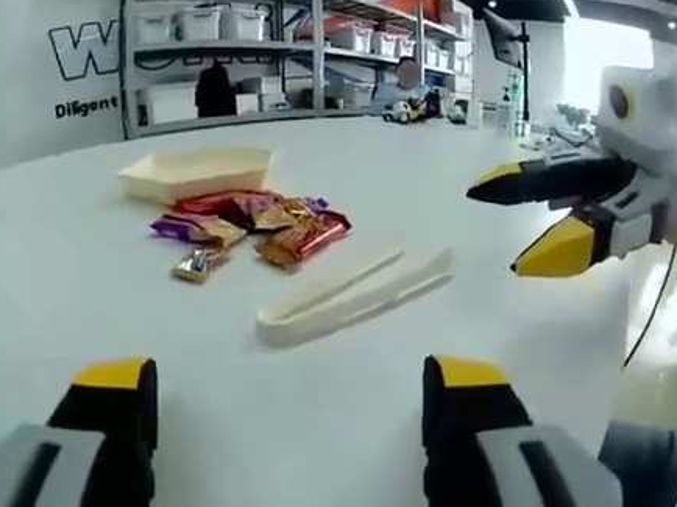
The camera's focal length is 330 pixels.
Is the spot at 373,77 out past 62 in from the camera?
Yes
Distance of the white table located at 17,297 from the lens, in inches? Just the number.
6.0
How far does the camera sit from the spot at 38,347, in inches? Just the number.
4.9
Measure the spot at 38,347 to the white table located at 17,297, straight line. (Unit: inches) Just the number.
2.8
